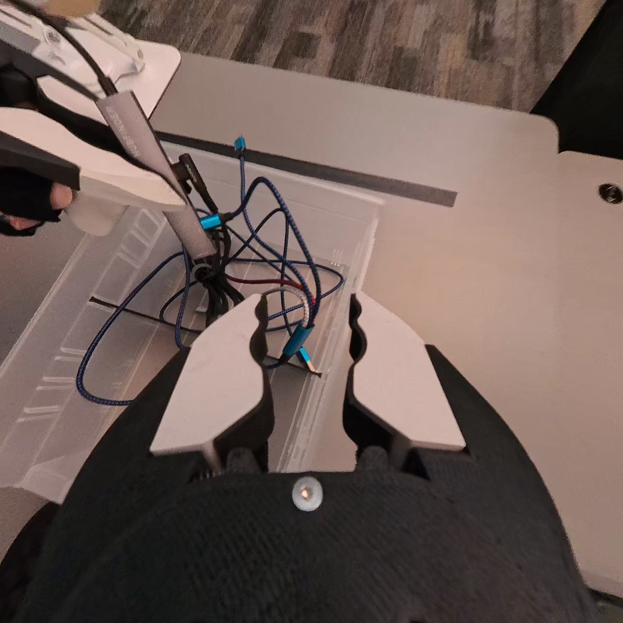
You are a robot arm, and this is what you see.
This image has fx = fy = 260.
The depth of the point at column 205, row 268 is 204 millimeters.
The distance between the lens and the point at column 138, row 51 is 366 millimeters.
Of the point at column 375, row 621 and the point at column 568, row 299, the lower depth value goes to the point at column 375, row 621.
Of the point at column 186, row 609 and the point at column 341, row 395, the more remote from the camera is the point at column 341, row 395.
Along the camera's viewing axis, the point at column 399, row 442 is 63 millimeters out.
